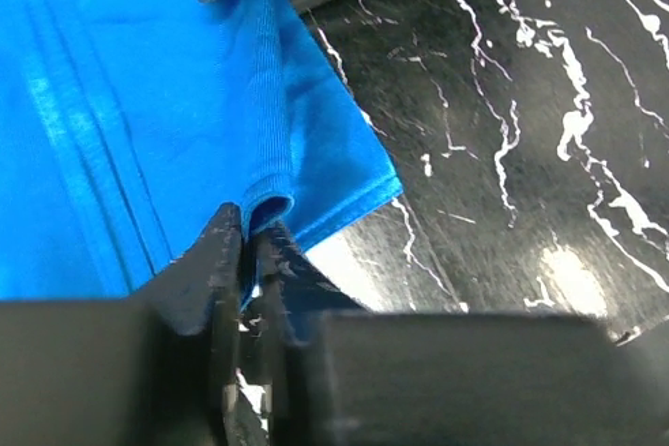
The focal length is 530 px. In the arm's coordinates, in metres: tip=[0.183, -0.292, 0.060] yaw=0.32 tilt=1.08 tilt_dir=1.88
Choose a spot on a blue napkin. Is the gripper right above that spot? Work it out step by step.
Blue napkin: at (68, 112)
Where the gripper would land: (251, 234)
Error right in the image ≈ -0.069 m
Error up in the image ≈ 0.044 m
Image right, in the arm's axes = (cos(yaw), sin(yaw)) = (cos(0.32), sin(0.32)) = (0.949, 0.315)
Image up, in the arm's axes = (-sin(yaw), cos(yaw)) = (-0.315, 0.949)
Move = error right · image right + error up · image up = -0.069 · (0.949, 0.315) + 0.044 · (-0.315, 0.949) = (-0.079, 0.020) m
Target = tip + move = (0.183, -0.292) + (-0.079, 0.020) = (0.104, -0.272) m
Distance to move = √((-0.079)² + 0.020²) = 0.081 m
Lined up (within 0.02 m)? 0.081 ≥ 0.02, so no
